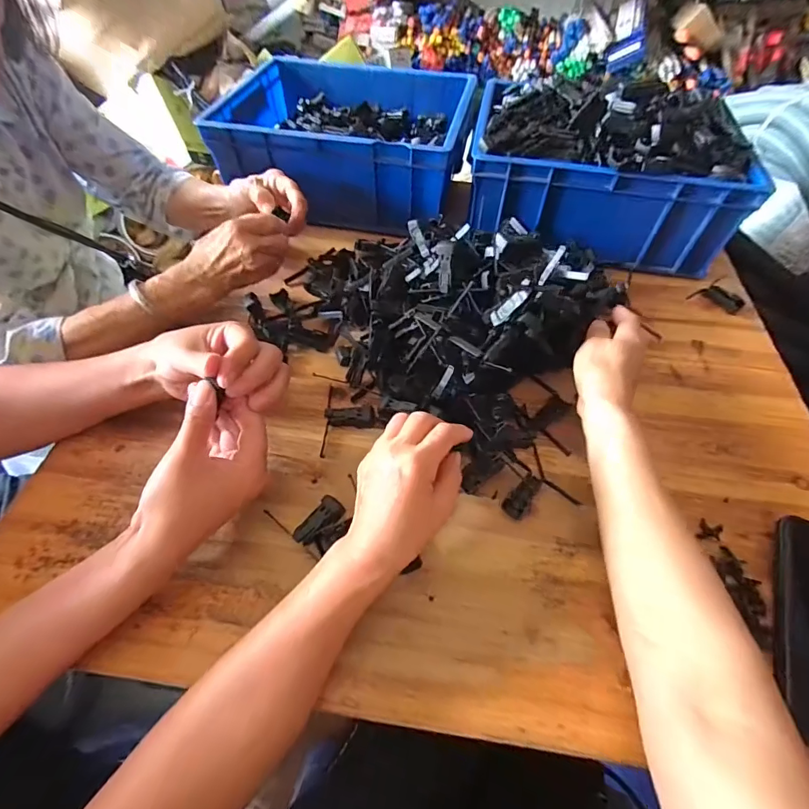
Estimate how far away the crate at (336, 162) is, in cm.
65.8
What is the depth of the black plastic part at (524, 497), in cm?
38.0
